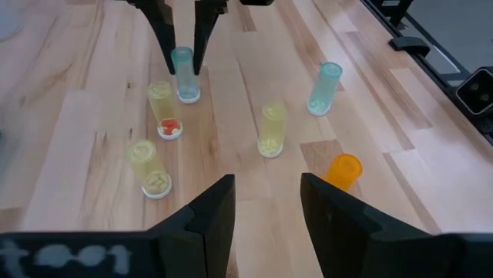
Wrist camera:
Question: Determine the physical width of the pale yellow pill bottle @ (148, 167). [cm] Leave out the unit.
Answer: 2.1

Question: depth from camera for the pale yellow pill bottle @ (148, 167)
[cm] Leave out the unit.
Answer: 19.4

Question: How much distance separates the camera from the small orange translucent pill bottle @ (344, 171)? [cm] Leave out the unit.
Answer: 19.1

